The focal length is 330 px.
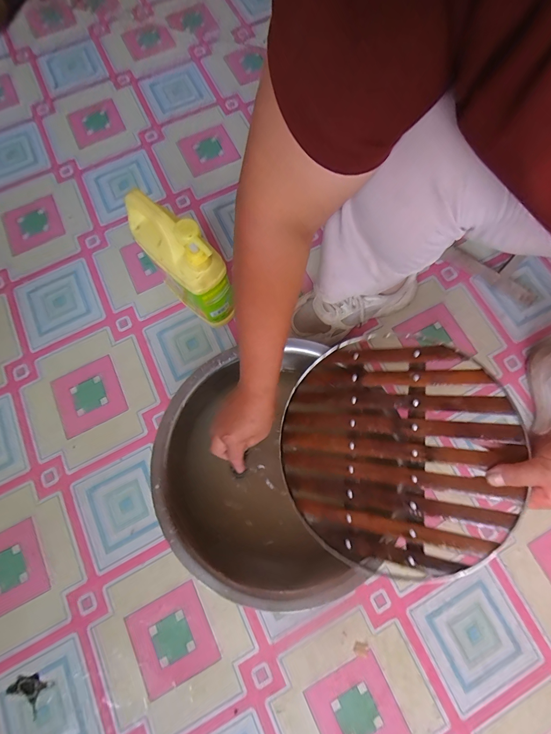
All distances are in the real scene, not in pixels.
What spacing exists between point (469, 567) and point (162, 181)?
844 millimetres

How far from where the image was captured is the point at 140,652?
19.03 inches

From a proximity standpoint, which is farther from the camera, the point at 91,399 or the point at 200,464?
the point at 91,399

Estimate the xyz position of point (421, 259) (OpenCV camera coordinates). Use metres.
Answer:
(0.140, -0.103, 0.314)

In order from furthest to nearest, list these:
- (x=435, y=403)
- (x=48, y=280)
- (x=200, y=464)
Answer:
(x=48, y=280) > (x=200, y=464) > (x=435, y=403)

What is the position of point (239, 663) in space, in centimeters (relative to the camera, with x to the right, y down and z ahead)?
(-5.2, 43.1, 47.7)

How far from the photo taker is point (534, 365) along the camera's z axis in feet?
1.851

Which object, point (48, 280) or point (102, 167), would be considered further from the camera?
point (102, 167)

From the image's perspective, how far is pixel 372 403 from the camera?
0.428 metres

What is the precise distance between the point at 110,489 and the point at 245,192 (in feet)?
1.661

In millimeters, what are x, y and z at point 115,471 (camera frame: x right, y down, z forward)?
(-268, 175, 550)

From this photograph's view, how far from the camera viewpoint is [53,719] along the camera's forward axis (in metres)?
0.463

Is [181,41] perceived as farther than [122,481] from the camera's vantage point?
Yes

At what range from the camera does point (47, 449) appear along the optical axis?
55.8 cm

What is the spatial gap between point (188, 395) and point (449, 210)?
1.228 feet

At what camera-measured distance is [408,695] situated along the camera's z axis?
0.464 m

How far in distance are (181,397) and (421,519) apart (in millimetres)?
340

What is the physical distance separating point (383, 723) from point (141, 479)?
0.492 m

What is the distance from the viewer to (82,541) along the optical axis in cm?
52.4

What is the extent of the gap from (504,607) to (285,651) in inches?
13.07

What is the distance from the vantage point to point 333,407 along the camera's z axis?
456 mm

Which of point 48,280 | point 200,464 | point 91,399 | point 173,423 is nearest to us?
point 173,423

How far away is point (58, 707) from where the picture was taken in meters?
0.466
